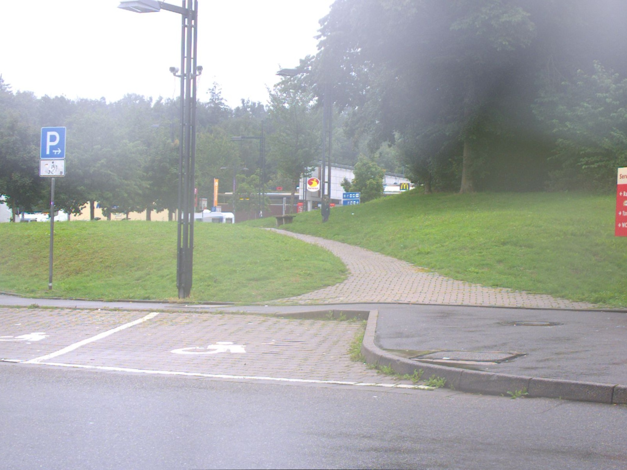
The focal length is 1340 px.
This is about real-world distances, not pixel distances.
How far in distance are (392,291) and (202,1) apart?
5.94 m

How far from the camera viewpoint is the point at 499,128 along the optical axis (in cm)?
4491

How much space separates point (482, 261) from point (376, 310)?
885 centimetres

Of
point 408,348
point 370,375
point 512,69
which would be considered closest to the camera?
point 370,375

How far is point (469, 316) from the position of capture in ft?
59.7

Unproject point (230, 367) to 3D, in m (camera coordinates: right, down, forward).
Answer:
(-0.87, 1.39, 14.07)

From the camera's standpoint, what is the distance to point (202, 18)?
23.1 meters

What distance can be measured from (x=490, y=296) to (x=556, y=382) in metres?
10.4

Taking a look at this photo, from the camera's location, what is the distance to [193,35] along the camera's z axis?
75.8 ft

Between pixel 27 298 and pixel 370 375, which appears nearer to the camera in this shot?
pixel 370 375

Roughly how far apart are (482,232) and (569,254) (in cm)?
362

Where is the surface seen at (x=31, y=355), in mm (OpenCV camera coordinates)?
(-3273, 1392, 15584)

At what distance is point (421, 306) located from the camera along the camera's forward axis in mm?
20031

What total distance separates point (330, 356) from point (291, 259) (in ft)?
38.5

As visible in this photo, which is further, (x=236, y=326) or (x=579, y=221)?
(x=579, y=221)

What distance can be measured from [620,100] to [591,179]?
4070 mm

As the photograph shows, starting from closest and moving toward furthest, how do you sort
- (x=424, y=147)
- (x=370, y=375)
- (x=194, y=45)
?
(x=370, y=375) → (x=194, y=45) → (x=424, y=147)

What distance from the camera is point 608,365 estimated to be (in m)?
12.6

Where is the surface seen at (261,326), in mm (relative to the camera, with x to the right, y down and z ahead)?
(-713, 1248, 18515)

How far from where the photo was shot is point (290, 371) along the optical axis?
13.7 meters

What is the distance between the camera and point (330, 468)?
804 centimetres

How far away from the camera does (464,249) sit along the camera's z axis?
29.7m

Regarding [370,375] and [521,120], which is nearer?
[370,375]
